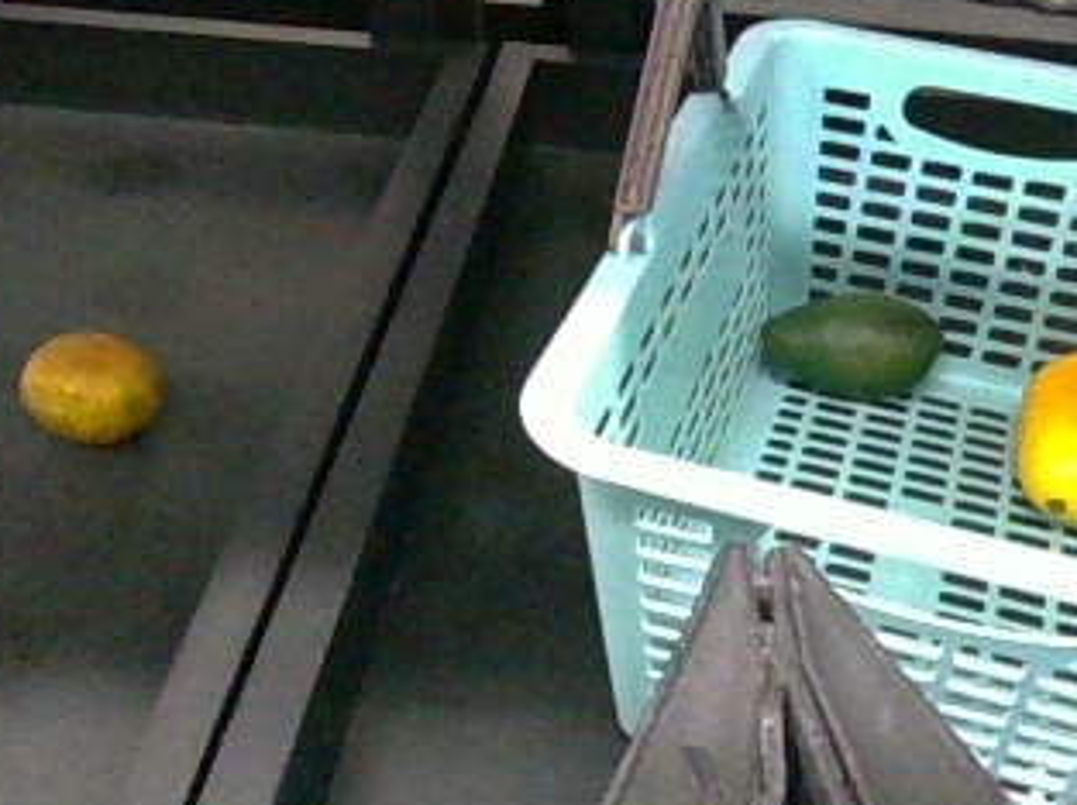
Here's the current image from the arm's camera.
1. How long does the avocado at pixel 841,342 measure from end to end?
About 3.8 inches.
2. What width must the gripper clear to close on the avocado at pixel 841,342?
2.2 inches or so.
